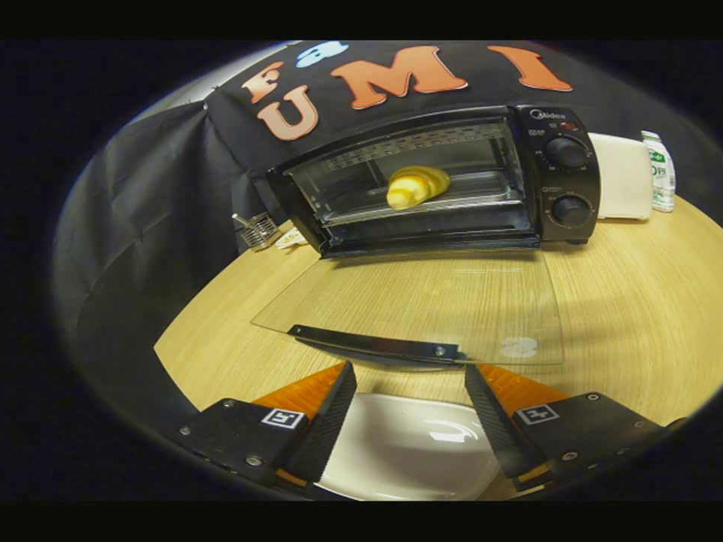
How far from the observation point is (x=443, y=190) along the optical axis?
0.271m

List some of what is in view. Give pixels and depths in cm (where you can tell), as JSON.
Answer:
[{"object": "white plate", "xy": [410, 452]}, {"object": "white box", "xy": [624, 177]}, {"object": "black toaster oven", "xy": [550, 186], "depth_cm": 16.0}, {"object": "green label", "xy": [660, 172]}]

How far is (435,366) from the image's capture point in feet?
0.508

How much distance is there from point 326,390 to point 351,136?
25.7 centimetres

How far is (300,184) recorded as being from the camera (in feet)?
0.964

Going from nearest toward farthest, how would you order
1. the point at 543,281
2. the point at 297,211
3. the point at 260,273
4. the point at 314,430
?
the point at 314,430 < the point at 543,281 < the point at 297,211 < the point at 260,273

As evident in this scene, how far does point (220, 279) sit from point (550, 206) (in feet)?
2.704

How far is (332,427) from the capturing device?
0.091 m

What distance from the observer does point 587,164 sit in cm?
11.9

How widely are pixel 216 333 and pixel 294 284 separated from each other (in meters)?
0.197

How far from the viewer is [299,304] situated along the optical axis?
1.077 feet

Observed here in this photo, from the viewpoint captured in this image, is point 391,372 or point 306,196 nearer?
point 391,372

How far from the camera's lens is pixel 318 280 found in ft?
1.185

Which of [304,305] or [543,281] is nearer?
[543,281]

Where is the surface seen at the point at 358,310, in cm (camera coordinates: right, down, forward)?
(-0.5, 5.0, 26.6)

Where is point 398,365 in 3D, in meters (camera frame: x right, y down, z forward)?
(0.026, 0.083, 0.171)

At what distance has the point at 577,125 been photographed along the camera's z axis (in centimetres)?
9.6

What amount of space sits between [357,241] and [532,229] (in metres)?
0.233
